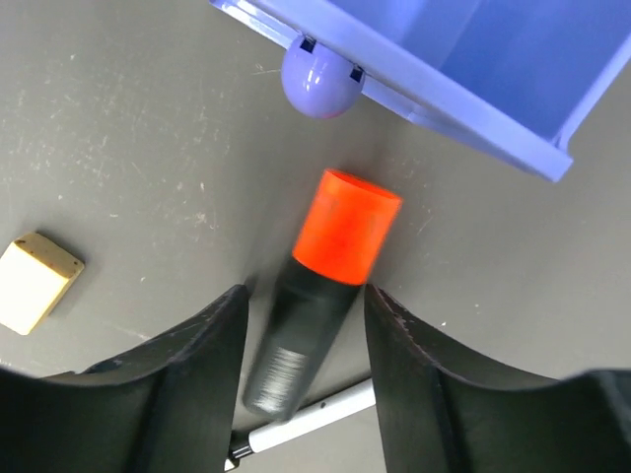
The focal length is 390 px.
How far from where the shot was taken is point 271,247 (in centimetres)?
14.5

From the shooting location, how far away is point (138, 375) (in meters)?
0.066

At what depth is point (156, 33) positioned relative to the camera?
11.8 cm

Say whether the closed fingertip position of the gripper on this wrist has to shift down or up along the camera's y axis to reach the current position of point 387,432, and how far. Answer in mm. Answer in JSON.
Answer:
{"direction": "down", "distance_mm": 30}

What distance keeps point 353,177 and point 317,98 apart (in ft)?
0.163

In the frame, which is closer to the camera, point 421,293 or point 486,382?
point 486,382

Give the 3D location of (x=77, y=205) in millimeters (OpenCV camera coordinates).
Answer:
(-86, -12, 138)

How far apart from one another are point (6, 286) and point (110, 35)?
93 millimetres

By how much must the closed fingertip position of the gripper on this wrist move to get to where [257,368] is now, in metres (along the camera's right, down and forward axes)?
(-0.019, 0.030, 0.002)

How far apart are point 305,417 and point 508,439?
0.461 ft

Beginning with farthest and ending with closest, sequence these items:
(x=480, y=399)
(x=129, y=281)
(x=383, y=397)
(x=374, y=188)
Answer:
(x=129, y=281)
(x=374, y=188)
(x=383, y=397)
(x=480, y=399)

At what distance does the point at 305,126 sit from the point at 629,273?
140 mm

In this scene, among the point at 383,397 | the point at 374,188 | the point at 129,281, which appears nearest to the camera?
the point at 383,397

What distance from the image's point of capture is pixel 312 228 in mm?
129

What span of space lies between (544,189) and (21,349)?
217 millimetres

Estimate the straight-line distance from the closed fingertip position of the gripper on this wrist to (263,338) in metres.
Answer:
0.024

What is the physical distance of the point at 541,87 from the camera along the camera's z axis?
0.070m

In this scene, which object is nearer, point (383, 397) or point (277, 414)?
point (383, 397)

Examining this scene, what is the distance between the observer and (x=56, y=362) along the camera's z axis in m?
0.163

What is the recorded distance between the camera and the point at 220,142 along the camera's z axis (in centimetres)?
13.0

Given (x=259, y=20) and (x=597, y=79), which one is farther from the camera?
(x=259, y=20)

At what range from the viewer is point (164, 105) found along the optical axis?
126mm

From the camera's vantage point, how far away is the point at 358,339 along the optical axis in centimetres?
16.1

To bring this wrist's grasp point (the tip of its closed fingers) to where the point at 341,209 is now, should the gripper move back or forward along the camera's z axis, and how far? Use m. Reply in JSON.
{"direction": "back", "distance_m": 0.027}

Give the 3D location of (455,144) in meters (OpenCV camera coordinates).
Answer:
(0.048, -0.033, 0.132)

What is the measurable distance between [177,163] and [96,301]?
0.221 feet

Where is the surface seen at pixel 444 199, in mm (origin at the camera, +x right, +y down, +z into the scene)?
(47, -15, 139)
